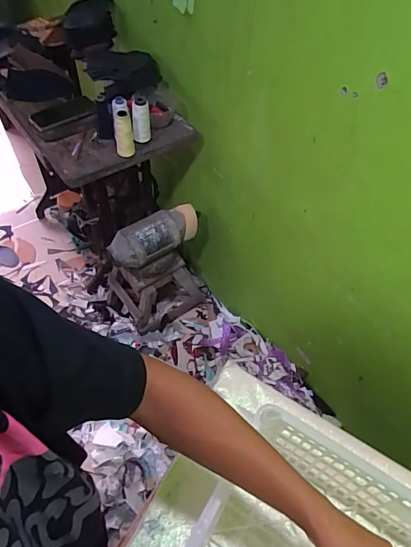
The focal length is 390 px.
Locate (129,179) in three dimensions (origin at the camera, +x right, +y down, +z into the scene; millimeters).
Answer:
(-306, -377, 1584)

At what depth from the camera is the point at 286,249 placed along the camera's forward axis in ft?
3.861

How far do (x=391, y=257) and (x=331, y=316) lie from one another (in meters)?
0.292

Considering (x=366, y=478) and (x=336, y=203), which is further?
(x=336, y=203)

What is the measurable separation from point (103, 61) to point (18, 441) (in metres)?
1.239

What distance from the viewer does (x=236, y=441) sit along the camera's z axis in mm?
392

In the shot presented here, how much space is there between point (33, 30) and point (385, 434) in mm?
1676

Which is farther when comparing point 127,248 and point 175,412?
point 127,248

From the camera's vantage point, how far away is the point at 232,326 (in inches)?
57.93

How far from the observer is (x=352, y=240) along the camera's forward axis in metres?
0.883

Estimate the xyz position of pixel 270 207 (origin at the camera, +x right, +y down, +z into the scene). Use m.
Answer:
(0.191, -0.194, 1.153)

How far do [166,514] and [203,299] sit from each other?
3.402ft

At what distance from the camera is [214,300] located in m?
1.580

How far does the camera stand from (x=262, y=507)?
0.570 metres

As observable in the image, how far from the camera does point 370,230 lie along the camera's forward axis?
0.822 metres

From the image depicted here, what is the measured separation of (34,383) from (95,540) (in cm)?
96.0

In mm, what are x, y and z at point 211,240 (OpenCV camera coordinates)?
(23, -122, 1469)

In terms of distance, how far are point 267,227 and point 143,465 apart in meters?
0.818

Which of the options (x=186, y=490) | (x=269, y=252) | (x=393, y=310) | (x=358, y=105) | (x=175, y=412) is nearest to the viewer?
(x=175, y=412)

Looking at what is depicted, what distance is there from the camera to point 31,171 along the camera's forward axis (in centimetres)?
225.6

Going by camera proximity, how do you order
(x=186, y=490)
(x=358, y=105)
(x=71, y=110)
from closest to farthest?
(x=186, y=490) → (x=358, y=105) → (x=71, y=110)

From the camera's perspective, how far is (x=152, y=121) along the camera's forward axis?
1109 mm

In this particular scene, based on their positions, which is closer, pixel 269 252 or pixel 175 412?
pixel 175 412
